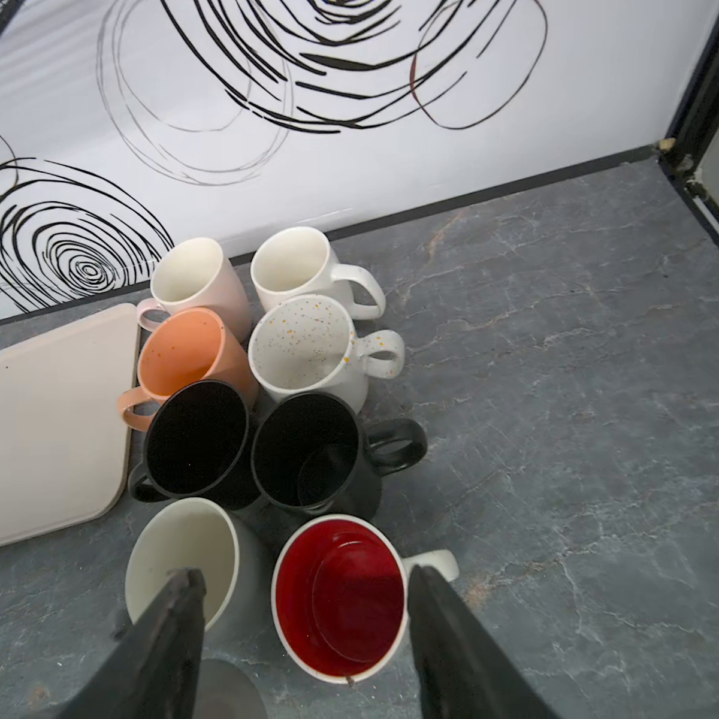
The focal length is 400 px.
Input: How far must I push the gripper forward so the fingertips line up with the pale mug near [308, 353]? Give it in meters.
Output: 0.295
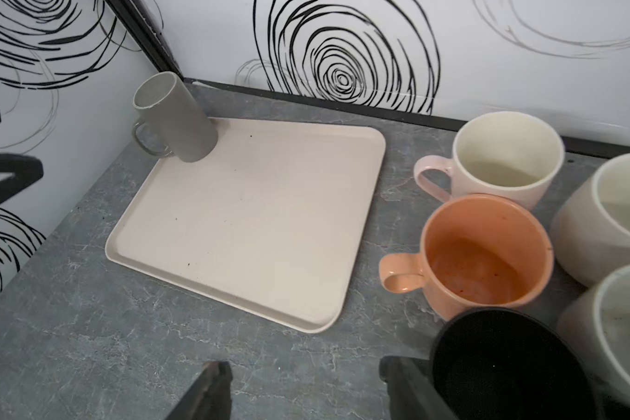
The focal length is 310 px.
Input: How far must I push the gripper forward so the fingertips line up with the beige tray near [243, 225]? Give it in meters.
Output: 0.307
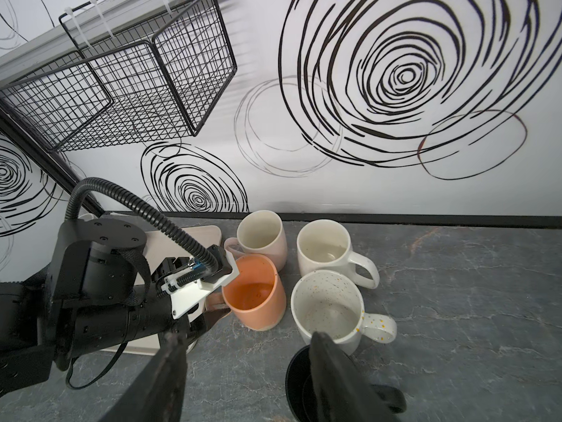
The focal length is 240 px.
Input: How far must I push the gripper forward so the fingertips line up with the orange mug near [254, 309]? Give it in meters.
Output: 0.172
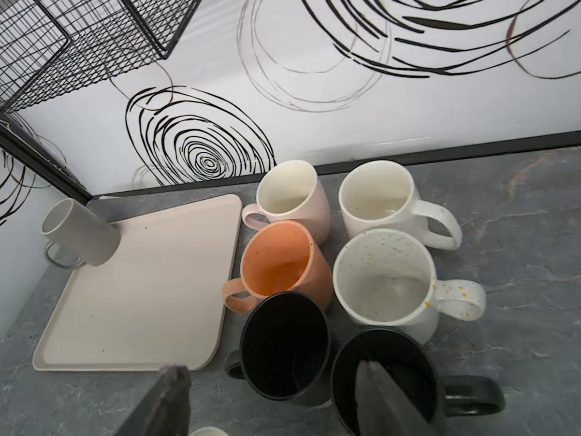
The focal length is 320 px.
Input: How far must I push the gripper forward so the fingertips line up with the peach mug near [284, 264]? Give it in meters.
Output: 0.271
